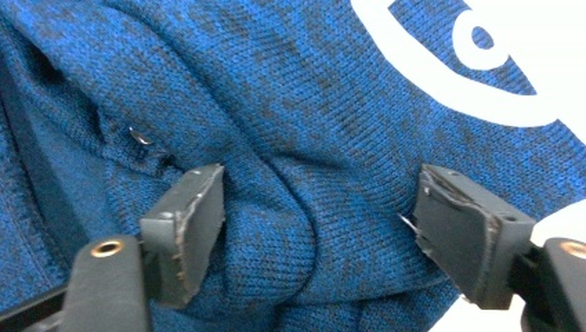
the fabric near column 297, row 228–point column 512, row 192 distance (inches): 2.8
measured depth of point column 288, row 86 (inches): 4.0
the fabric near column 297, row 228 camera range (inches): 3.4
point column 483, row 14 or point column 64, row 228 farther away: point column 483, row 14
3D distance between point column 64, row 180 and point column 430, row 264 (inches): 4.8
3D distance between point column 64, row 228 and point column 288, row 86 (inches): 3.5
